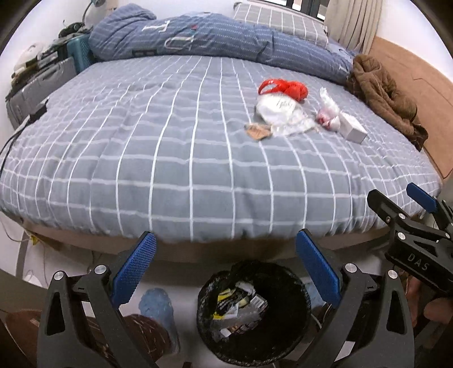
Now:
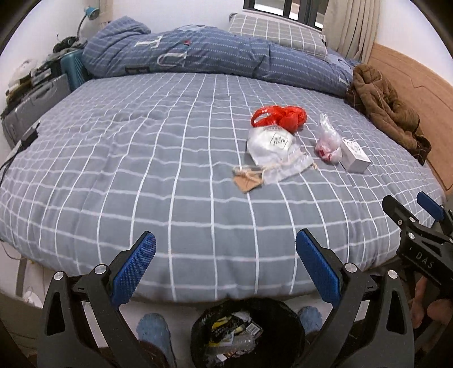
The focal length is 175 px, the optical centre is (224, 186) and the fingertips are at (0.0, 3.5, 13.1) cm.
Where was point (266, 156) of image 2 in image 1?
[273, 116]
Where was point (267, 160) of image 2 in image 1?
[274, 119]
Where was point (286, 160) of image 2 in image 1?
[291, 121]
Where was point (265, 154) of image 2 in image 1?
[272, 114]
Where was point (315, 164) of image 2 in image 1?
[316, 128]
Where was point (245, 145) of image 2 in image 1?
[254, 108]
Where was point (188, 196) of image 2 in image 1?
[207, 141]
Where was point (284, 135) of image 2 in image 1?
[288, 100]
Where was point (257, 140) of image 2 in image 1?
[264, 103]
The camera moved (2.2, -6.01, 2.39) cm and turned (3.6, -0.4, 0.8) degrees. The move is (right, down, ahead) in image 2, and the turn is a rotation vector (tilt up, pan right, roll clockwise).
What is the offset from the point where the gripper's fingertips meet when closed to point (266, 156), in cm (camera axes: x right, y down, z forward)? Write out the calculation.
In image 1: (273, 116)
Lens distortion: too large to triangulate
Estimated depth ≈ 26.2 cm
Right of the camera ≈ 6.5 cm
Down from the camera ≈ -4.6 cm
From the fingertips = (right, down, depth) - fingertips = (6.5, -4.6, 26.2) - (0.0, 3.5, 13.1) = (6.5, -8.1, 13.1) cm
Would closing now pinch that exact spot? no
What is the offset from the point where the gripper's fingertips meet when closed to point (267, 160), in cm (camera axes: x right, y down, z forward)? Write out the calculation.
In image 1: (274, 119)
Lens distortion: too large to triangulate
Estimated depth ≈ 25.8 cm
Right of the camera ≈ 6.5 cm
Down from the camera ≈ -3.9 cm
From the fingertips = (right, down, depth) - fingertips = (6.5, -3.9, 25.8) - (0.0, 3.5, 13.1) = (6.5, -7.4, 12.7) cm
Would closing now pinch that exact spot? no
